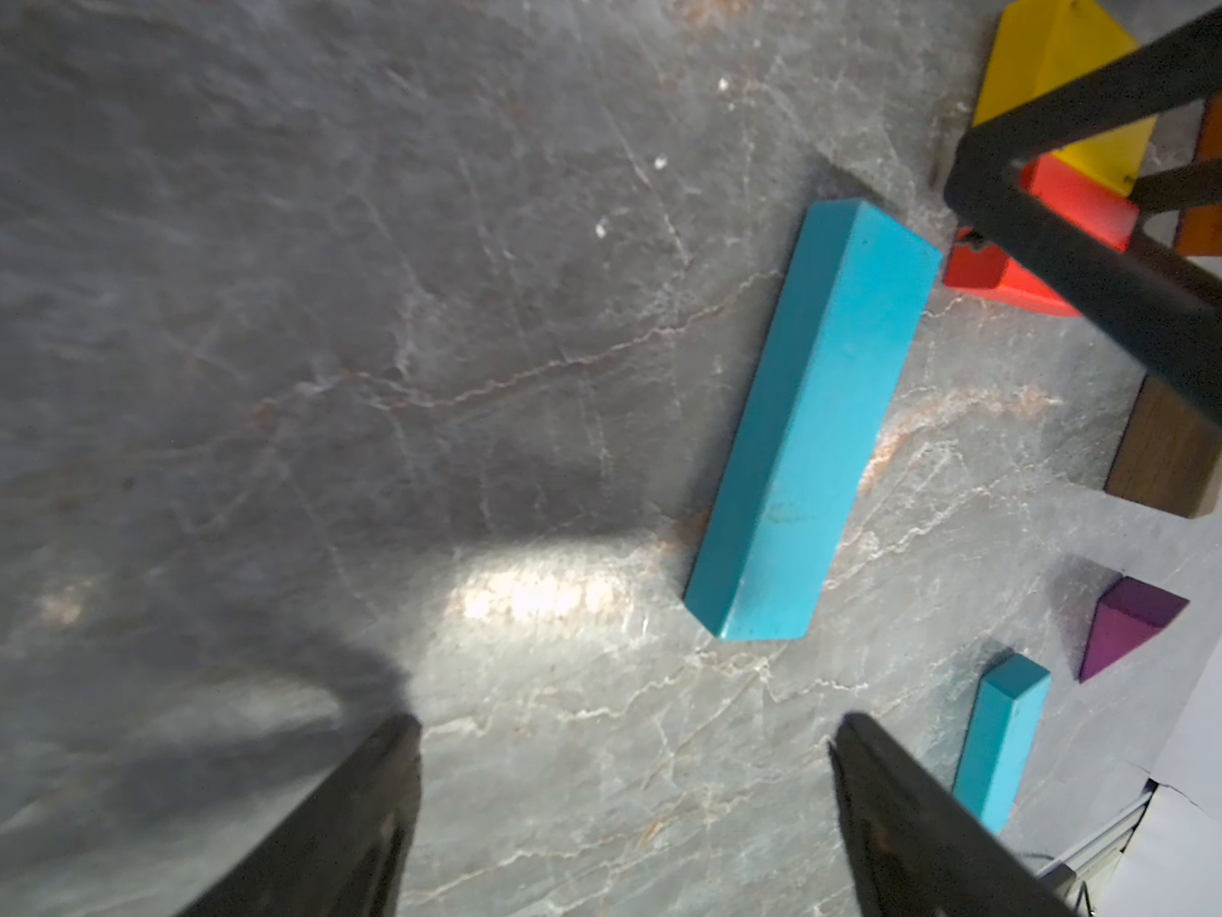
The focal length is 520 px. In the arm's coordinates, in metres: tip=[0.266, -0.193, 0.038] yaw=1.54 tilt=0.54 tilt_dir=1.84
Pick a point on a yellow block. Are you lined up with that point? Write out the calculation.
Yellow block: at (1061, 40)
Where the gripper would land: (566, 664)
Gap right in the image: about 0.113 m
Gap up in the image: about 0.123 m
Image right, in the arm's axes = (cos(yaw), sin(yaw)) = (cos(1.54), sin(1.54)) = (0.031, 1.000)
Image up, in the arm's axes = (-sin(yaw), cos(yaw)) = (-1.000, 0.031)
Move = gap right * image right + gap up * image up = 0.113 * (0.031, 1.000) + 0.123 * (-1.000, 0.031) = (-0.119, 0.117) m
Goal = tip + move = (0.266, -0.193) + (-0.119, 0.117) = (0.147, -0.076) m
Length of the move = sqrt((-0.119)^2 + 0.117^2) = 0.167 m
Lined up (within 0.02 m)? 0.167 >= 0.02, so no
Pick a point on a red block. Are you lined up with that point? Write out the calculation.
Red block: at (985, 275)
Where the gripper would land: (566, 664)
Gap right in the image: about 0.105 m
Gap up in the image: about 0.077 m
Image right, in the arm's axes = (cos(yaw), sin(yaw)) = (cos(1.54), sin(1.54)) = (0.031, 1.000)
Image up, in the arm's axes = (-sin(yaw), cos(yaw)) = (-1.000, 0.031)
Move = gap right * image right + gap up * image up = 0.105 * (0.031, 1.000) + 0.077 * (-1.000, 0.031) = (-0.074, 0.107) m
Goal = tip + move = (0.266, -0.193) + (-0.074, 0.107) = (0.192, -0.086) m
Length of the move = sqrt((-0.074)^2 + 0.107^2) = 0.130 m
Lined up (within 0.02 m)? 0.130 >= 0.02, so no
